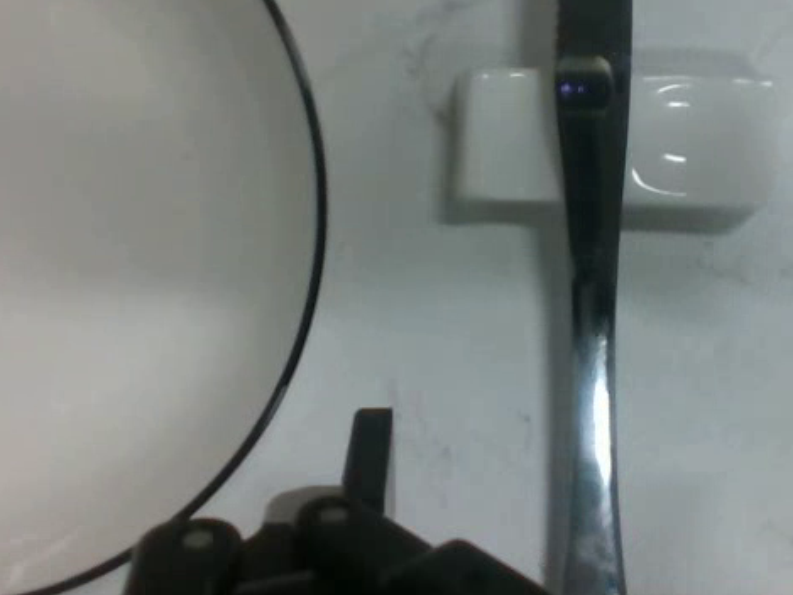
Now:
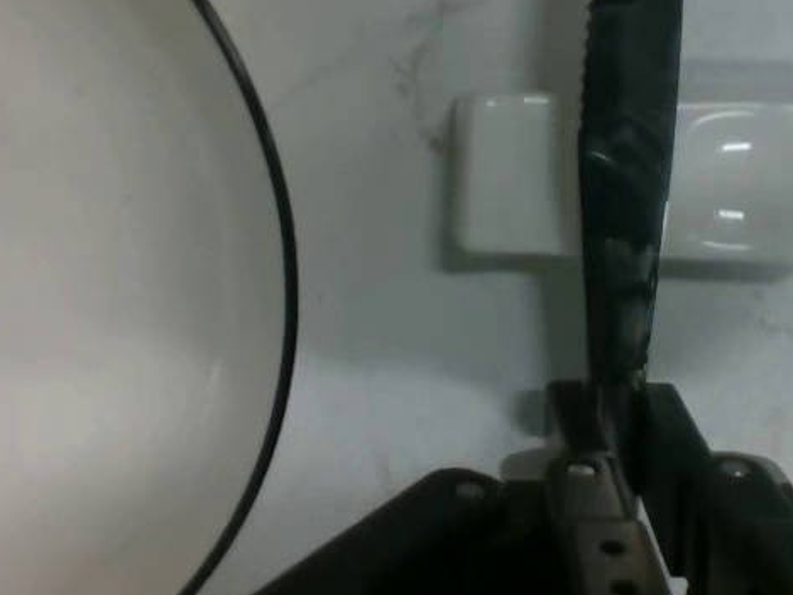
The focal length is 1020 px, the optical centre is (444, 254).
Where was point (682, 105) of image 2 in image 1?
[636, 74]
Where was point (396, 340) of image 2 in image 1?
[405, 279]
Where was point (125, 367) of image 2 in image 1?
[180, 298]
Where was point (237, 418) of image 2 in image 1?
[271, 339]
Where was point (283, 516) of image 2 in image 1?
[307, 430]
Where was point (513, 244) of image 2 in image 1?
[502, 192]
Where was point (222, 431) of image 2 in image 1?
[258, 351]
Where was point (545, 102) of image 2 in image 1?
[528, 76]
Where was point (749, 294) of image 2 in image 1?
[700, 243]
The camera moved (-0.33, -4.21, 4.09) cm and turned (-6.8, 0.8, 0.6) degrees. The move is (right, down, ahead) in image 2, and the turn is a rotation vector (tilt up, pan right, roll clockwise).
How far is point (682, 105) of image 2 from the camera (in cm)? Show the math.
In image 1: (636, 74)
Lens distortion: small
Corrected for the turn = (636, 74) rotated by (6.8, -0.8, -0.6) degrees = (624, -55)
Disparity in y = -55 - 105 = -160 px
Pixels from centre = -55 - 254 = -309 px
Depth = (focal length * move down - pixels from centre * move ahead) / disparity = (1020 * (-4.21) - (-309) * 4.09) / (-160) = (-4294.2 - (-1263.81)) / (-160) = -3030.39 / (-160) = 18.9 cm
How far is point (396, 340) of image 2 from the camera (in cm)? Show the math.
In image 1: (405, 279)
Lens distortion: small
Corrected for the turn = (405, 279) rotated by (6.8, -0.8, -0.6) degrees = (390, 158)
Disparity in y = 158 - 340 = -182 px
Pixels from centre = 158 - 254 = -96 px
Depth = (focal length * move down - pixels from centre * move ahead) / disparity = (1020 * (-4.21) - (-96) * 4.09) / (-182) = (-4294.2 - (-392.64)) / (-182) = -3901.56 / (-182) = 21.4 cm
